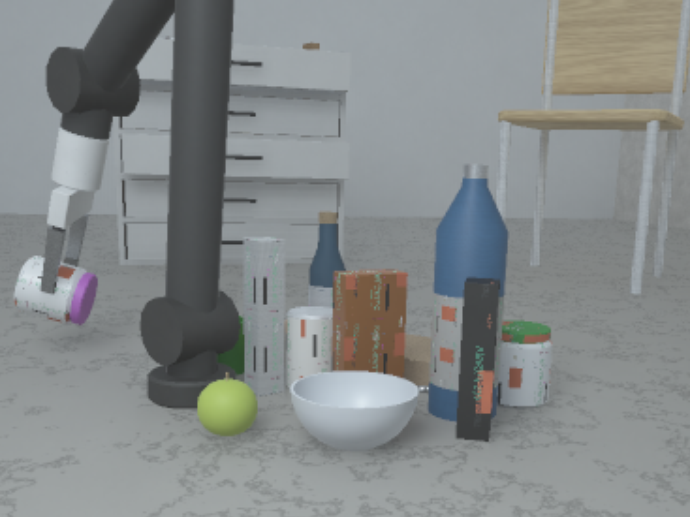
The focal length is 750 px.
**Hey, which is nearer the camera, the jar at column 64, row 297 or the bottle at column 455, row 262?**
the bottle

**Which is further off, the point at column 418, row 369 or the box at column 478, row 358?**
the point at column 418, row 369

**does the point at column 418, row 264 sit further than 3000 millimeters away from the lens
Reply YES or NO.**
NO

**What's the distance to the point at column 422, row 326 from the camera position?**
1471 millimeters

